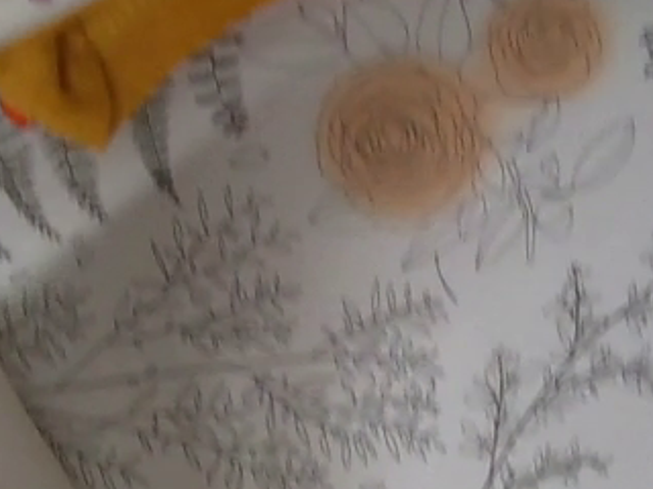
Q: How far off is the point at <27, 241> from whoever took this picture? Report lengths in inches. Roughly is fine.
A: It's 7 inches away.
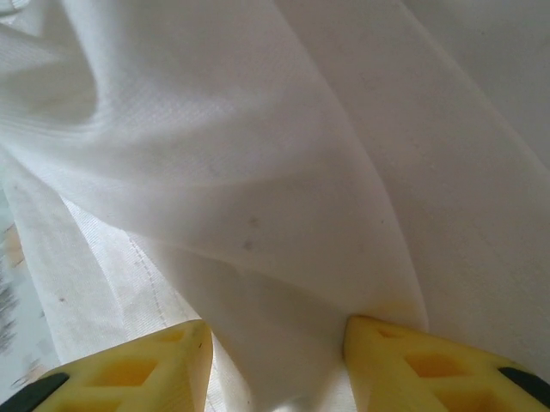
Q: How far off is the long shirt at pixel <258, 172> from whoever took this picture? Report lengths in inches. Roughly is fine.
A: It's 4 inches away.
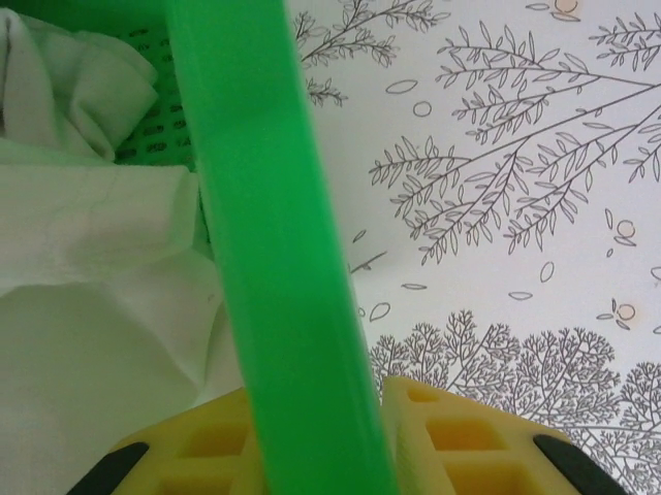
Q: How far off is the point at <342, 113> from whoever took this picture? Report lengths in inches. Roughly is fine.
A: It's 6 inches away.
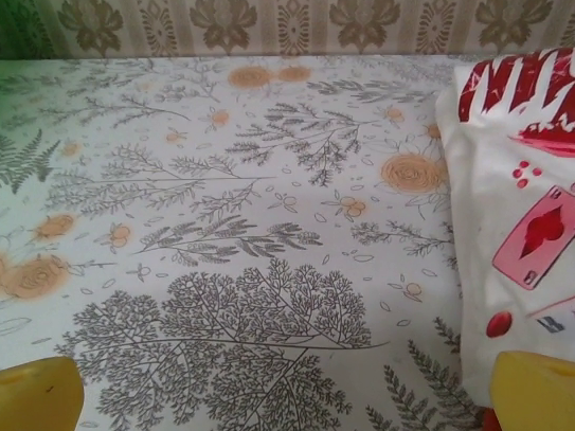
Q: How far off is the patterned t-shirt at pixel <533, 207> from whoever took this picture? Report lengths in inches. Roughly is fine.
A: It's 7 inches away.
